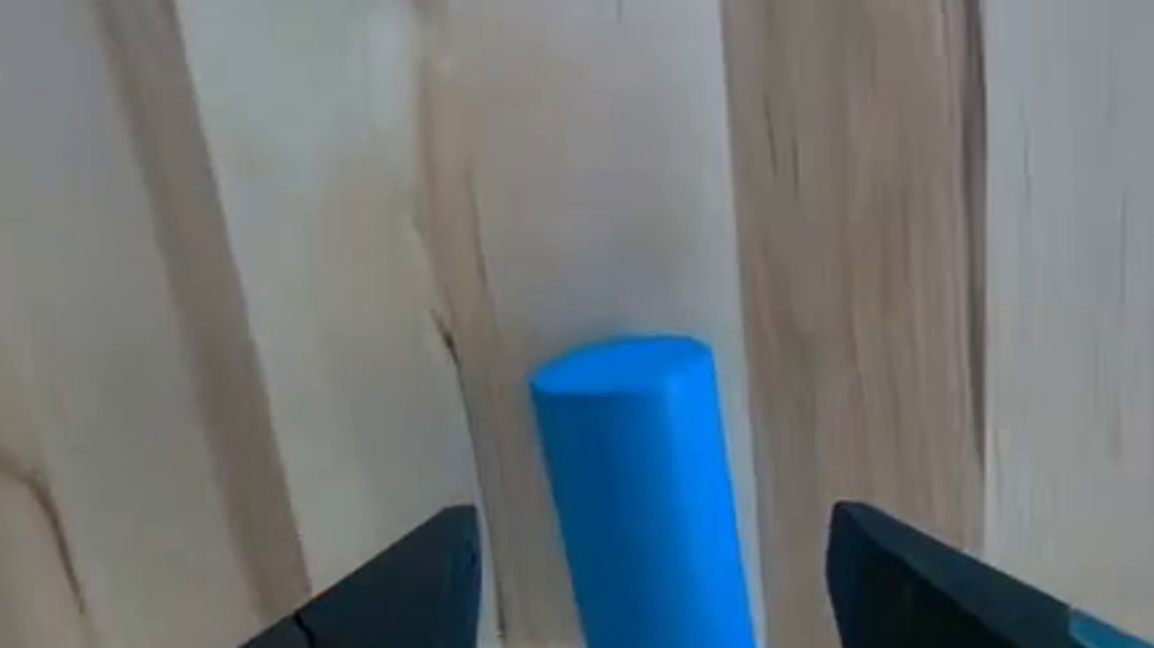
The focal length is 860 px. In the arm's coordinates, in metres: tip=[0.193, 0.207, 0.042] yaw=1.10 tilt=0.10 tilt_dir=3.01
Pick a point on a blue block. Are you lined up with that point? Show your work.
Blue block: pixel (628, 392)
Spot straight below the gripper: (656, 467)
Offset right in the image: about -0.005 m
Offset up in the image: about 0.012 m
Image right, in the arm's axes = (cos(yaw), sin(yaw)) = (cos(1.10), sin(1.10)) = (0.454, 0.891)
Image up, in the arm's axes = (-sin(yaw), cos(yaw)) = (-0.891, 0.454)
Move = offset right * image right + offset up * image up = -0.005 * (0.454, 0.891) + 0.012 * (-0.891, 0.454) = (-0.013, 0.001) m
New position = tip + move = (0.193, 0.207) + (-0.013, 0.001) = (0.180, 0.208) m
Length of the move = sqrt((-0.013)^2 + 0.001^2) = 0.013 m
Lined up (within 0.02 m)? 0.013 < 0.02, so yes
